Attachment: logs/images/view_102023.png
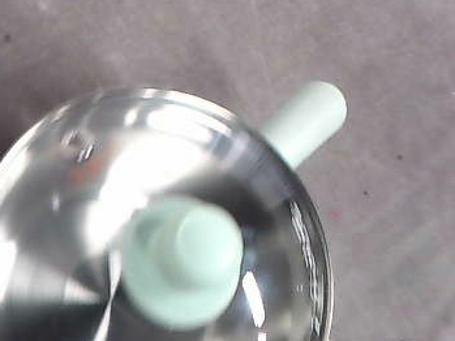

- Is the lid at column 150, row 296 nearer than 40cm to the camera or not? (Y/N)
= Y
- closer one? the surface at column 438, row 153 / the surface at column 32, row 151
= surface at column 32, row 151
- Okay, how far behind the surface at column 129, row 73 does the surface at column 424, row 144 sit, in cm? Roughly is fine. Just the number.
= 10
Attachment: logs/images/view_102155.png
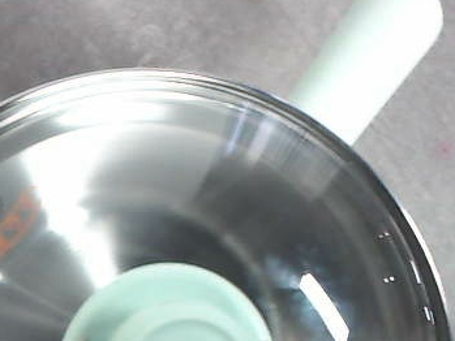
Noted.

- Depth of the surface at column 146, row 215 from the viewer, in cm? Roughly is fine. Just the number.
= 15
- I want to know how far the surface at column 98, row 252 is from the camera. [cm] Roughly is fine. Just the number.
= 15
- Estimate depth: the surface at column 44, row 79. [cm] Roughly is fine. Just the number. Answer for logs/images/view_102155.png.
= 30
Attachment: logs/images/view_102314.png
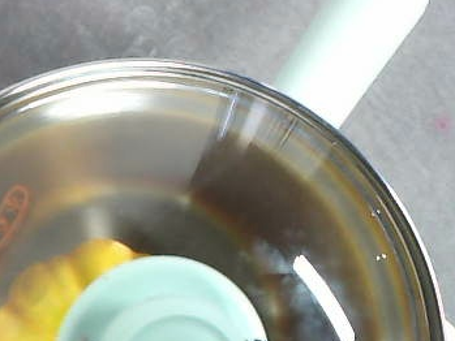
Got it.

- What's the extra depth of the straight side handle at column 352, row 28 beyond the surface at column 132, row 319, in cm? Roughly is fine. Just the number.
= 10
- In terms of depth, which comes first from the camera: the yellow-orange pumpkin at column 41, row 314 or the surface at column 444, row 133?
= yellow-orange pumpkin at column 41, row 314
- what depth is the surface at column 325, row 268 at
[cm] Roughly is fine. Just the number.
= 16
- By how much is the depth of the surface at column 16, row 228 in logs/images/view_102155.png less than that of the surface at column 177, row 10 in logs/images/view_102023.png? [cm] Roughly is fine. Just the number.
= 33
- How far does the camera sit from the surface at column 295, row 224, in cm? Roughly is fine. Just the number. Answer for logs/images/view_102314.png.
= 16
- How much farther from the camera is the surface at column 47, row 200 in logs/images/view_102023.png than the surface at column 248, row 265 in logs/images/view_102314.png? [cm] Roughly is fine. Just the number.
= 7
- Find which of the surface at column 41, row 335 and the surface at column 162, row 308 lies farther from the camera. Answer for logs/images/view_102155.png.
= surface at column 41, row 335
